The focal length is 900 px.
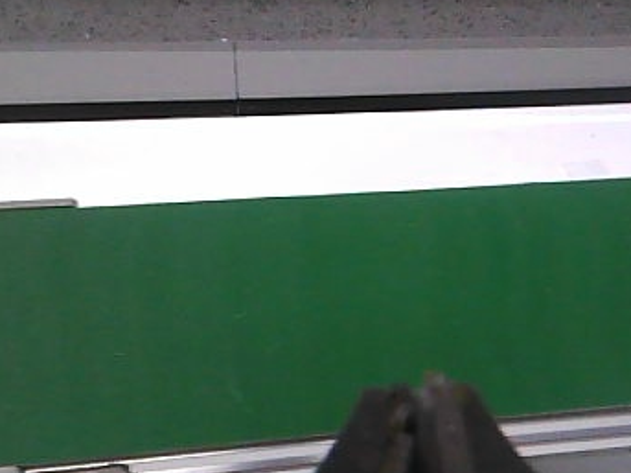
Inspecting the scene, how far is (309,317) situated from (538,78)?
0.34 metres

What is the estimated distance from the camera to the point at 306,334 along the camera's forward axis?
0.37 m

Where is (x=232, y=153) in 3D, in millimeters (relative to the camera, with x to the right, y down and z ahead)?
(-53, -54, 596)

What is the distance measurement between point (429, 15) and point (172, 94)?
183 mm

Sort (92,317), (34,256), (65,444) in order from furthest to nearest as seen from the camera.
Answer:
(34,256)
(92,317)
(65,444)

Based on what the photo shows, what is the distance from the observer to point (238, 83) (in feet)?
2.06

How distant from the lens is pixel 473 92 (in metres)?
0.65

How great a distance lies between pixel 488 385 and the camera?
0.34 metres

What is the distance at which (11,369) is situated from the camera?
35.6 centimetres

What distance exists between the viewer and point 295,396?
0.34 metres

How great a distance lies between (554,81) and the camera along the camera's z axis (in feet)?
2.11

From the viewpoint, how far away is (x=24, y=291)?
390mm

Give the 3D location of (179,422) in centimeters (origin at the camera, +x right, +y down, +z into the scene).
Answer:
(-4.8, 6.7, 33.2)

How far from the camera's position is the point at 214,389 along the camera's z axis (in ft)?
1.13

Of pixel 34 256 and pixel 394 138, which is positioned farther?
pixel 394 138

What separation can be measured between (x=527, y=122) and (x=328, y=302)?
1.002ft

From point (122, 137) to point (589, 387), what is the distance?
378 millimetres

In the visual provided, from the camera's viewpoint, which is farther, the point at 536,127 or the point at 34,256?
the point at 536,127

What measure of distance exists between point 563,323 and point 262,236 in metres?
0.14

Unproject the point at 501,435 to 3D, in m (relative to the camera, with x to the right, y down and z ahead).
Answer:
(0.021, 0.022, 0.099)

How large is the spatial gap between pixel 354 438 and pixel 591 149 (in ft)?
1.76

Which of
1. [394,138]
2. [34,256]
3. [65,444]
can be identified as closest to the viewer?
[65,444]

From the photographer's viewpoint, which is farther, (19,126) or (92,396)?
(19,126)
